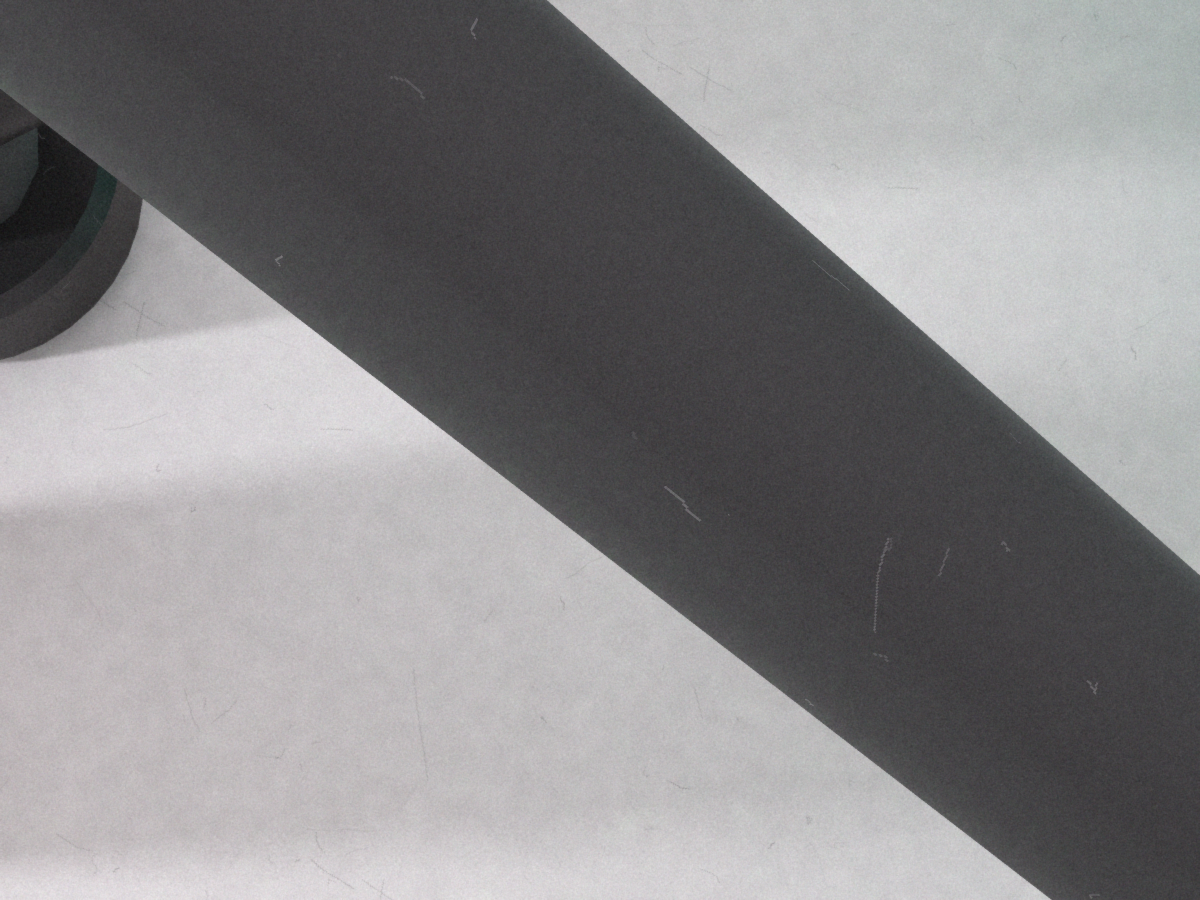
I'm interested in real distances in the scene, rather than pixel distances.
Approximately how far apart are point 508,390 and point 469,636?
26.8 centimetres

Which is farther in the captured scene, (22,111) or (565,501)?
(22,111)

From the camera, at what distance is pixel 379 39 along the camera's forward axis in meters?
0.255

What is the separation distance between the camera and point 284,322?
55.5 cm

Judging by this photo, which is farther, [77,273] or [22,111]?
[77,273]

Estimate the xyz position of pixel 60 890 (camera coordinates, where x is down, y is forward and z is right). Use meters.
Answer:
(0.104, 0.522, -0.127)

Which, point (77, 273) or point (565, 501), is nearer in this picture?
point (565, 501)

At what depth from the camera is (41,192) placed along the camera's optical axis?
52.5 centimetres

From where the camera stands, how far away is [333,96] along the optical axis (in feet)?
0.835

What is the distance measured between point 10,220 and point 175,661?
112 mm

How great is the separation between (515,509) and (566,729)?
0.055 metres

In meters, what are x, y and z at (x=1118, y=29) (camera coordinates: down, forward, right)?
(-0.109, 0.574, 0.134)

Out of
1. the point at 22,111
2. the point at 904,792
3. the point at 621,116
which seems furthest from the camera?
the point at 904,792

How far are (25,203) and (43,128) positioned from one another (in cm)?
1.9

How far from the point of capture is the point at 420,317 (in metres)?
0.269

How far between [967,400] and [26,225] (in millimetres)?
296

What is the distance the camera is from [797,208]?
1.844 ft

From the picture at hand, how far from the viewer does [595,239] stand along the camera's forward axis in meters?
0.267

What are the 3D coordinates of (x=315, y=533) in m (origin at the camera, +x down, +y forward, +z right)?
(0.020, 0.542, -0.070)

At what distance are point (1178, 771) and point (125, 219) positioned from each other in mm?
324

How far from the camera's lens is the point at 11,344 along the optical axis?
54.0 cm

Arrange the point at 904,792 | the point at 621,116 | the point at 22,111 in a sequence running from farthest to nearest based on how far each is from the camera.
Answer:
the point at 904,792 → the point at 22,111 → the point at 621,116

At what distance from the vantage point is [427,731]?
53.1 centimetres
